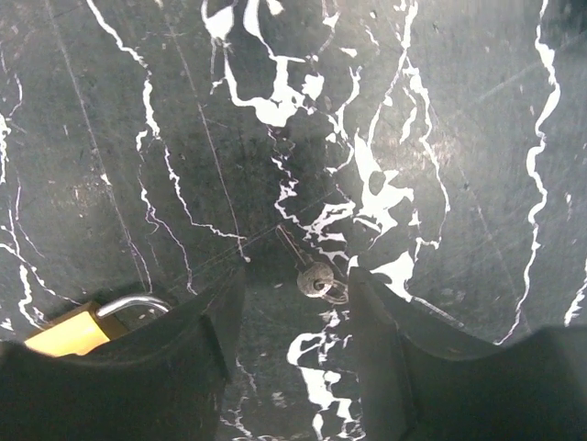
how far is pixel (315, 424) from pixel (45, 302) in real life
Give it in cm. 14.0 centimetres
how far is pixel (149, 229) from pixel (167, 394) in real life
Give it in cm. 9.3 centimetres
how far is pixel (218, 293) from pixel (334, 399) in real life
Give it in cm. 11.6 centimetres
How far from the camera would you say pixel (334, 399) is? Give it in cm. 19.6 centimetres
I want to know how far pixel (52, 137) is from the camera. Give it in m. 0.134 metres
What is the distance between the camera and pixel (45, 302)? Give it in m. 0.163 metres
